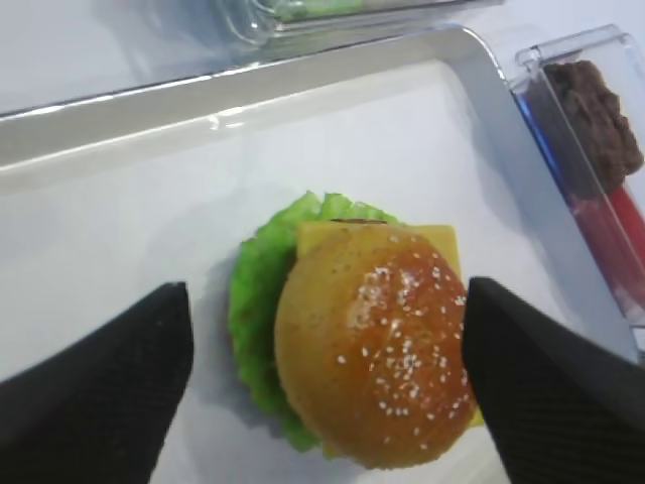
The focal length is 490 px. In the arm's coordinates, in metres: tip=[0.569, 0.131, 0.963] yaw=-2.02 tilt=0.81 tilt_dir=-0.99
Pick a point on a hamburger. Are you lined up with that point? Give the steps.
Hamburger: at (371, 344)
Going straight down, the gripper lands at: (202, 352)
Offset right in the picture ≈ 0.035 m
Offset up in the picture ≈ 0.000 m
Picture right, in the arm's axes = (cos(yaw), sin(yaw)) = (cos(-2.02), sin(-2.02)) = (-0.434, -0.901)
Picture up, in the arm's axes = (-sin(yaw), cos(yaw)) = (0.901, -0.434)
Move = offset right · picture right + offset up · picture up = 0.035 · (-0.434, -0.901) + 0.000 · (0.901, -0.434) = (-0.015, -0.032) m
Target = tip + move = (0.569, 0.131) + (-0.015, -0.032) = (0.554, 0.099) m
Distance to move = √((-0.015)² + (-0.032)²) = 0.035 m
Lined up (within 0.02 m)? 0.035 ≥ 0.02, so no
